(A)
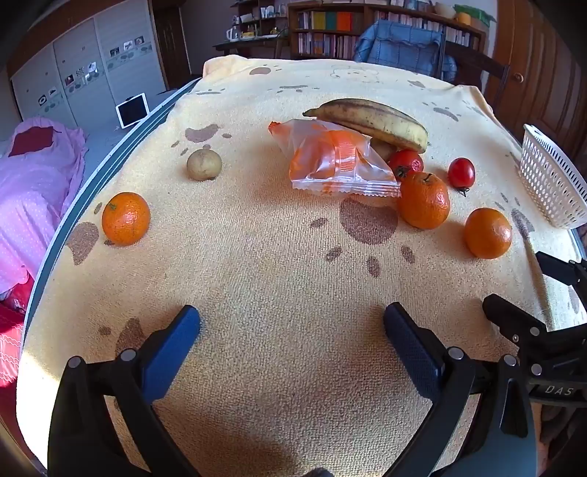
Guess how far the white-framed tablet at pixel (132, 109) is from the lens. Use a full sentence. The camera sees the white-framed tablet at pixel (132, 109) at a depth of 35.7 inches.
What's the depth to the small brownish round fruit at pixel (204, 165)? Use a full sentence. The small brownish round fruit at pixel (204, 165) is at a depth of 6.1 inches.
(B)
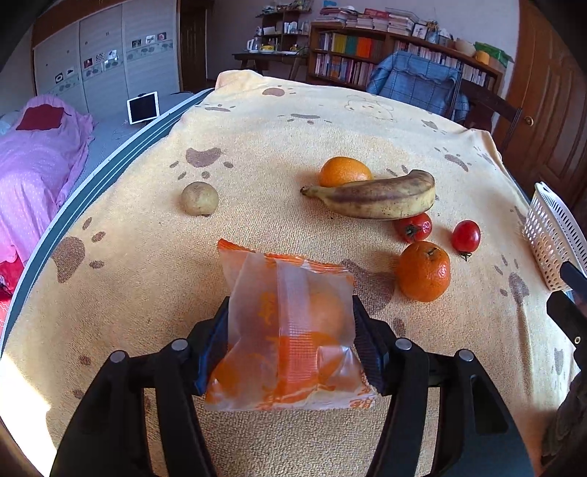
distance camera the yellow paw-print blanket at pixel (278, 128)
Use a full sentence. In camera coordinates, the yellow paw-print blanket at pixel (278, 128) has a depth of 9.7 inches.
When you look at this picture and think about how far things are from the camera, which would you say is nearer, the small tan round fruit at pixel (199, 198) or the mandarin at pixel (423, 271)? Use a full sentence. Between the small tan round fruit at pixel (199, 198) and the mandarin at pixel (423, 271), the one that comes first in depth is the mandarin.
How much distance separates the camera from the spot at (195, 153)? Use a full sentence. The distance between the lens and the spot at (195, 153) is 8.5 inches.
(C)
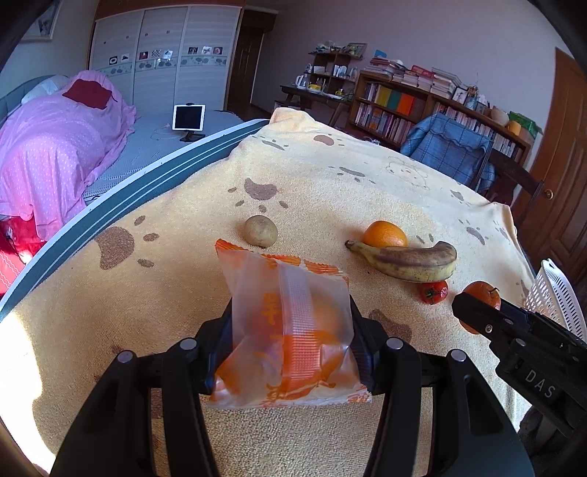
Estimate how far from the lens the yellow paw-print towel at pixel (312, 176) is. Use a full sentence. From the lens, the yellow paw-print towel at pixel (312, 176) is about 11.3 inches away.
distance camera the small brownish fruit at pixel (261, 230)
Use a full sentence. Relative to the camera, the small brownish fruit at pixel (261, 230) sits at a depth of 7.0 inches.
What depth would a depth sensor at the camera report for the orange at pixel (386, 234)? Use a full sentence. From where the picture was taken, the orange at pixel (386, 234) is about 7.5 inches away.
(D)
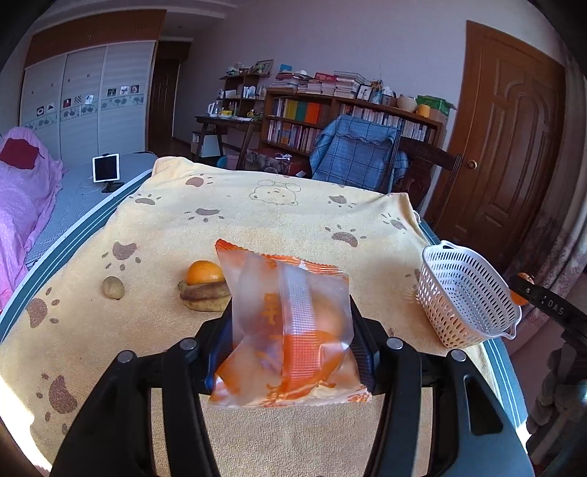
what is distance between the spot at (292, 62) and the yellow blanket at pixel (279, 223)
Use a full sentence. The yellow blanket at pixel (279, 223) lies at a distance from the spot at (292, 62) of about 89.7 inches.
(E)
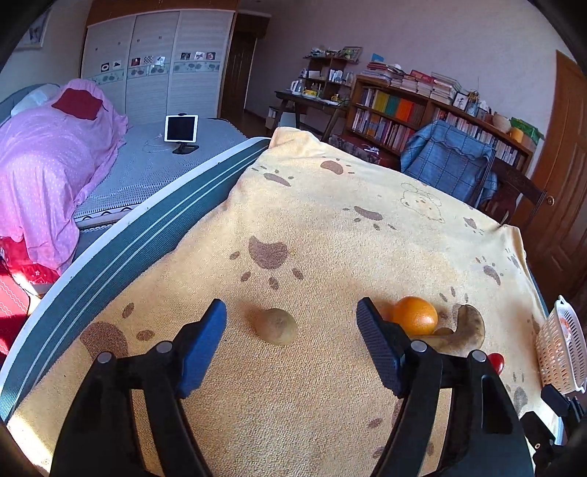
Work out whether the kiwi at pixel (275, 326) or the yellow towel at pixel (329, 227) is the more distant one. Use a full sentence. Looking at the kiwi at pixel (275, 326) and the yellow towel at pixel (329, 227), the one further back is the yellow towel.
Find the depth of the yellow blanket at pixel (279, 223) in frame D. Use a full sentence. The yellow blanket at pixel (279, 223) in frame D appears at a camera distance of 14.6 inches.
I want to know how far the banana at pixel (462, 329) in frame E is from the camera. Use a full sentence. The z-distance from the camera to the banana at pixel (462, 329) in frame E is 5.3 inches.
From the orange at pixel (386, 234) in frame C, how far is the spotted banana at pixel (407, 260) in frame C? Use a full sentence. In the real scene, the orange at pixel (386, 234) in frame C and the spotted banana at pixel (407, 260) in frame C are separated by 1.7 inches, point to point.
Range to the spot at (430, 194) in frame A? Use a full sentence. The image puts the spot at (430, 194) in frame A at a depth of 4.6 inches.
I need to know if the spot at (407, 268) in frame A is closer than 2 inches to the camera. Nope.
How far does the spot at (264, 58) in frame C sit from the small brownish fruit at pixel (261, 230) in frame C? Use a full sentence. The actual distance between the small brownish fruit at pixel (261, 230) in frame C and the spot at (264, 58) in frame C is close to 211.2 inches.
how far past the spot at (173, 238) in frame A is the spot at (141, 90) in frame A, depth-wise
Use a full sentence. The extra depth of the spot at (141, 90) in frame A over the spot at (173, 238) in frame A is 80.3 inches.
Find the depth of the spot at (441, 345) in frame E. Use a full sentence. Measured from the camera, the spot at (441, 345) in frame E is 4.7 inches away.
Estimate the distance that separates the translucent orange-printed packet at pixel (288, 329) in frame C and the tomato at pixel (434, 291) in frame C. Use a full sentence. The distance separating the translucent orange-printed packet at pixel (288, 329) in frame C and the tomato at pixel (434, 291) in frame C is roughly 6.1 inches.
